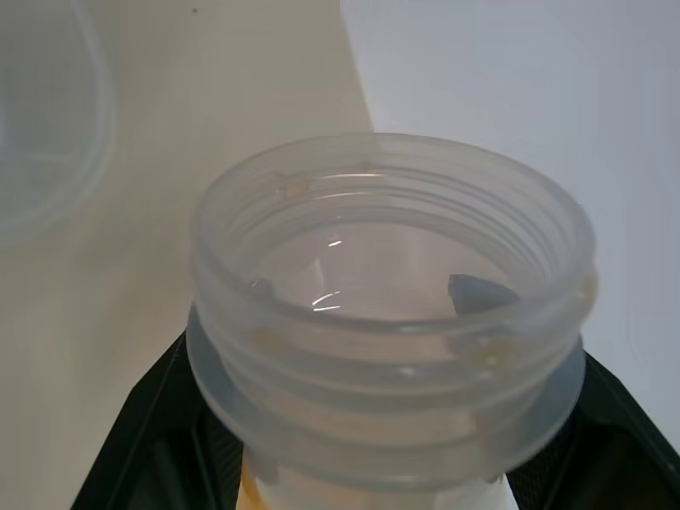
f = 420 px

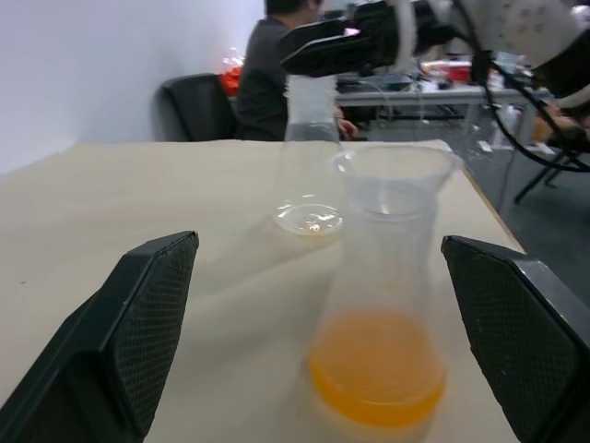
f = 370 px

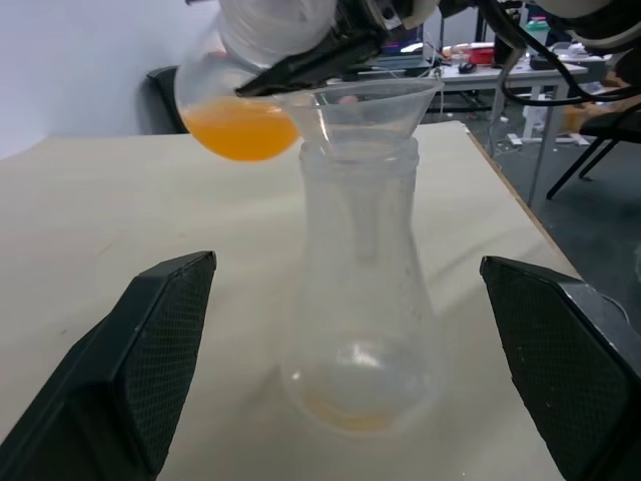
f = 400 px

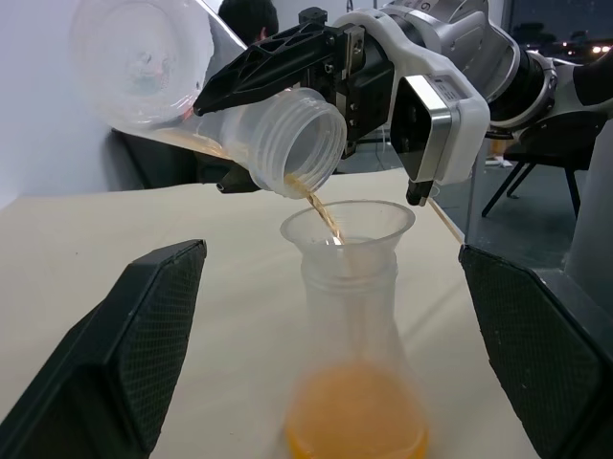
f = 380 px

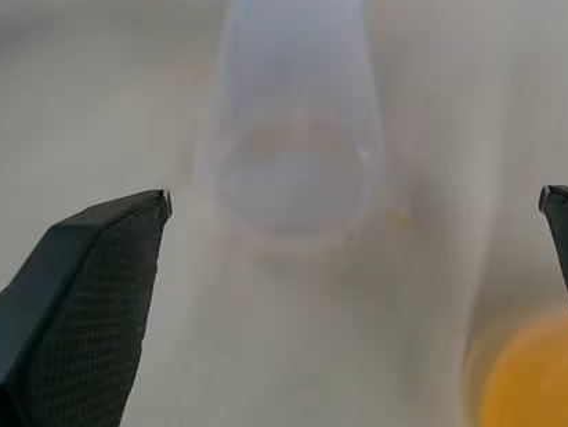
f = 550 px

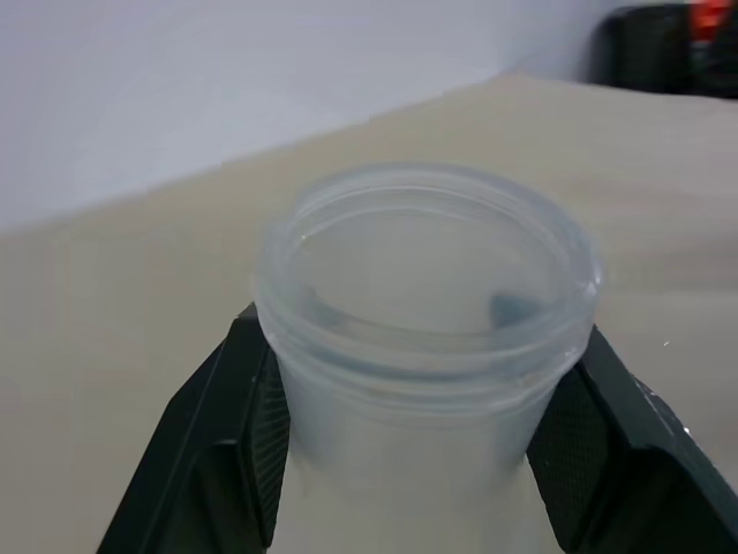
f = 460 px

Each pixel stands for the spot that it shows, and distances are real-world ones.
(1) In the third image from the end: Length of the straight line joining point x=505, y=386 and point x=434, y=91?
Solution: 11.2 cm
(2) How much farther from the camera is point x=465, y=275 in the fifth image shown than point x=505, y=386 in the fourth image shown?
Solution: 13.0 cm
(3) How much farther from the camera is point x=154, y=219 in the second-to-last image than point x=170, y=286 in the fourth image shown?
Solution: 2.2 cm
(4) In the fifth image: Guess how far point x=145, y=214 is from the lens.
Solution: 9.3 cm
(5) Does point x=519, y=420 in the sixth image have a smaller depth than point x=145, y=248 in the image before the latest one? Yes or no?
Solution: Yes
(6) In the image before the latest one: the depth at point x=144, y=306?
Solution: 9.0 cm
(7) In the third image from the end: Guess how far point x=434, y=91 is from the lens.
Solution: 14.8 cm
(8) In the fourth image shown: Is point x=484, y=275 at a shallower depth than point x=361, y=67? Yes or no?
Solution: Yes
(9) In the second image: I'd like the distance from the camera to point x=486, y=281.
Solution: 7.9 cm
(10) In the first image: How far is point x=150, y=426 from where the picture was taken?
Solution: 5.9 cm
